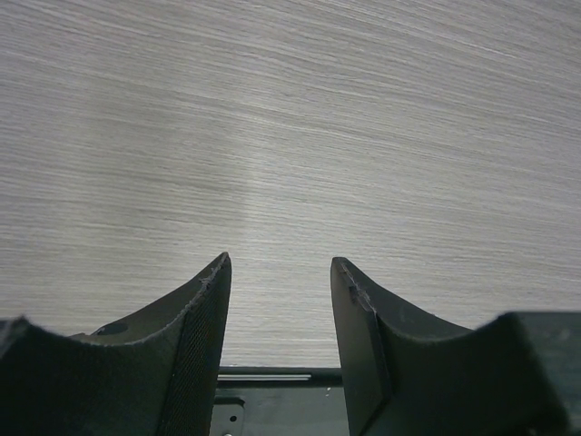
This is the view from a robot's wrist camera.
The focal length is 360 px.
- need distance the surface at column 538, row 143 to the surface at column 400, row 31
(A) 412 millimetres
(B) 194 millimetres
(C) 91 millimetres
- (B)
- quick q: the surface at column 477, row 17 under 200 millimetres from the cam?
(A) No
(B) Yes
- (A)
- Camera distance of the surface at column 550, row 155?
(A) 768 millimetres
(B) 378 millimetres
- (B)
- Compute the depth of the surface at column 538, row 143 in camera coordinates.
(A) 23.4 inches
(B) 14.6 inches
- (B)
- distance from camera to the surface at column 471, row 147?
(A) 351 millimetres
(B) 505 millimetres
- (A)
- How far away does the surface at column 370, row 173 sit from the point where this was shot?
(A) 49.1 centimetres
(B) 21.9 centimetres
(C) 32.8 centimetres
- (C)
